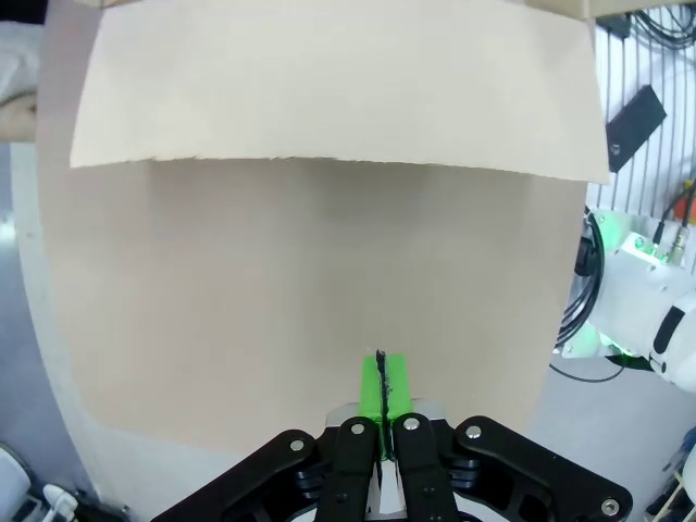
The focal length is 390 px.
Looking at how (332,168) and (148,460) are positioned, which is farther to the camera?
(148,460)

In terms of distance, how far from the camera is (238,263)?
0.37 m

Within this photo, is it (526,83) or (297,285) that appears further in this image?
(297,285)

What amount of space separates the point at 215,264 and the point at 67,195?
19.3cm

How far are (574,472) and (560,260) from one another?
1.107 feet

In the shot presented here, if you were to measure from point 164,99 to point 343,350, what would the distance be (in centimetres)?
28.8

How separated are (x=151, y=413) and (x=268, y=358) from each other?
191mm

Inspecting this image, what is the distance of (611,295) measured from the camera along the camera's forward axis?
1.507 feet

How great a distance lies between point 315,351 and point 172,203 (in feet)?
0.68

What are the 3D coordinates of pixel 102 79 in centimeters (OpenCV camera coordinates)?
(-15.8, -12.1, 20.2)

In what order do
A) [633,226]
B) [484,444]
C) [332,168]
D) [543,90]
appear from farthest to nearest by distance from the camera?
[633,226]
[332,168]
[543,90]
[484,444]

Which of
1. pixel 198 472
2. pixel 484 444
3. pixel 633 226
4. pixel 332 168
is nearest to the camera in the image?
pixel 484 444

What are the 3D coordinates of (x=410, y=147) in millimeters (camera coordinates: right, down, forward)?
(35, -63, 201)

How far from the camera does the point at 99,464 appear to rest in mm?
1667

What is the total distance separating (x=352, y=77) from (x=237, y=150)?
0.07 metres

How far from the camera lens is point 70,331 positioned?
40.2 cm

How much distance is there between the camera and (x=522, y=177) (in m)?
0.34

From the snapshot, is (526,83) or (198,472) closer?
(526,83)

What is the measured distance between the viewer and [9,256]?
1323 millimetres

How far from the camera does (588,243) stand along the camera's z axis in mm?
475

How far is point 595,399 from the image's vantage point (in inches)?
45.15

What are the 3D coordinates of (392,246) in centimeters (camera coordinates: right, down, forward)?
(4.3, -1.7, 36.2)

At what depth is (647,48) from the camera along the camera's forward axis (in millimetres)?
407
